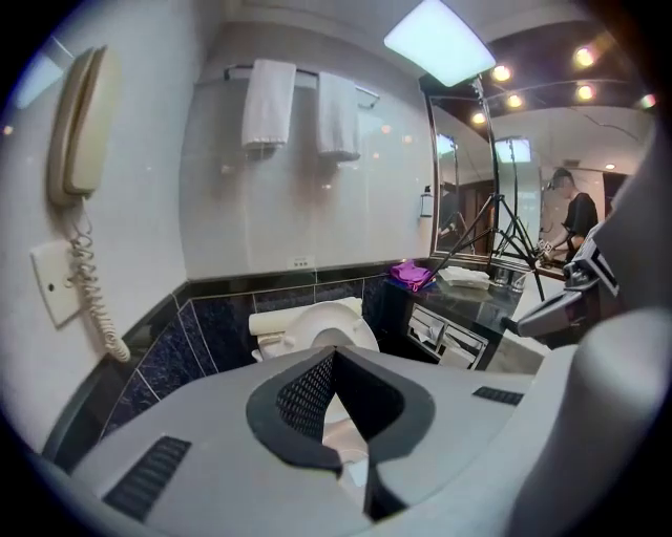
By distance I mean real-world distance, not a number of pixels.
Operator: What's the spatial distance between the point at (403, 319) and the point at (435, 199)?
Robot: Approximately 27.5 in
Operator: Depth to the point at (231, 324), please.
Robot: Approximately 20.5 in
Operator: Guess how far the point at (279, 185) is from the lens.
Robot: Approximately 19.0 in
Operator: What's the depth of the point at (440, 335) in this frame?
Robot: Approximately 19.4 in
